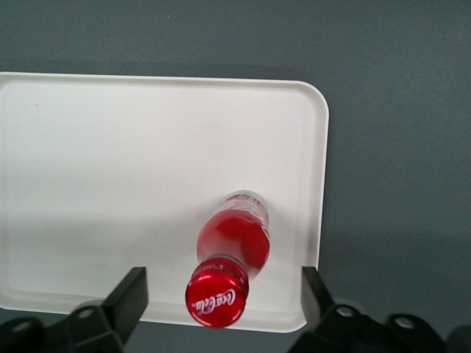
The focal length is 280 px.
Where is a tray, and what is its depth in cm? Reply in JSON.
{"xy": [118, 165], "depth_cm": 31.1}
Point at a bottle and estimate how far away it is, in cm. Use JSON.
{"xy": [232, 245], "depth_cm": 16.6}
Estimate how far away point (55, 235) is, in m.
0.321
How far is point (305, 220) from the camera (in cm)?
30.5
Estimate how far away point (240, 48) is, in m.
0.297
